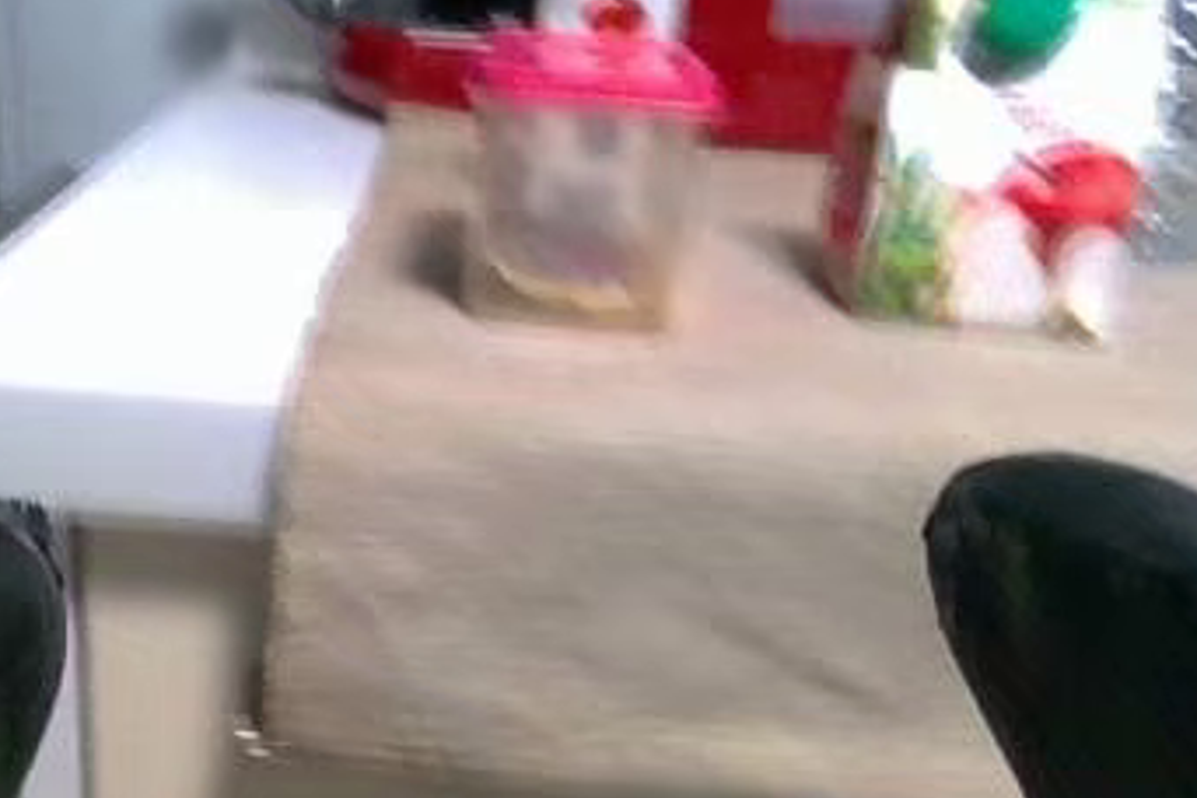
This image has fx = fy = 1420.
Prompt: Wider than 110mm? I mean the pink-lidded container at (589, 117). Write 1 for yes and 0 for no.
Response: 0

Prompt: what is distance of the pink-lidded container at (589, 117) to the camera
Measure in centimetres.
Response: 34.1cm

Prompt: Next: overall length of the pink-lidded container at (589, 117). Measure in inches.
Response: 3.0in

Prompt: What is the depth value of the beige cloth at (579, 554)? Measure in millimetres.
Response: 312mm

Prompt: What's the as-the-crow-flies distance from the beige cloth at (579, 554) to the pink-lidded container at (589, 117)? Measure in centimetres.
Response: 10.6cm

